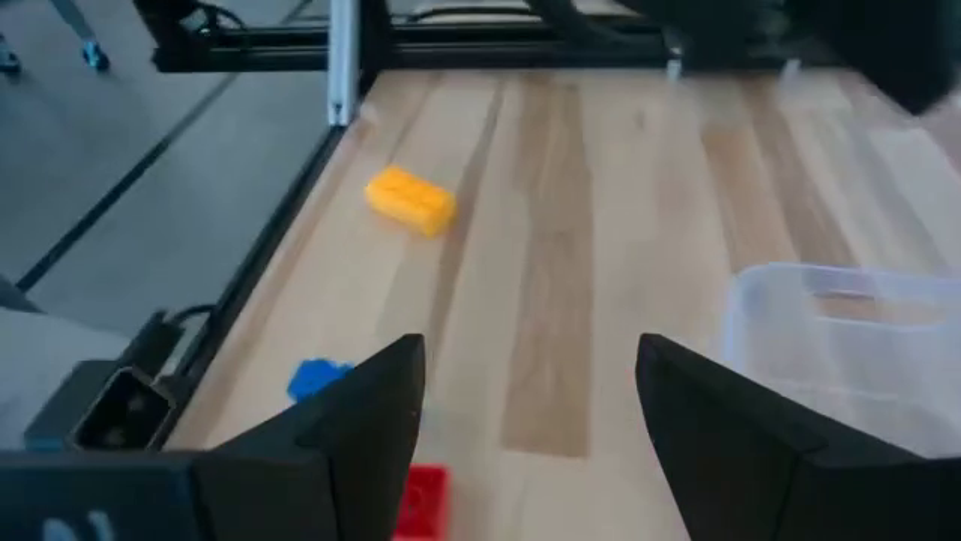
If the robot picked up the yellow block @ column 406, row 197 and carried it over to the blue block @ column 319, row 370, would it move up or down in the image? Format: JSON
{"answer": "down"}
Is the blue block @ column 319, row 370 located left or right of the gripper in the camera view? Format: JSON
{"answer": "left"}
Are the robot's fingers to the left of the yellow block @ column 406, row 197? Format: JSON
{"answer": false}
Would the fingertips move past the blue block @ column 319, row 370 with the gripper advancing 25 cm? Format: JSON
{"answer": true}
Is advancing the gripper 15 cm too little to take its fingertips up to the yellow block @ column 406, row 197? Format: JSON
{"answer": true}
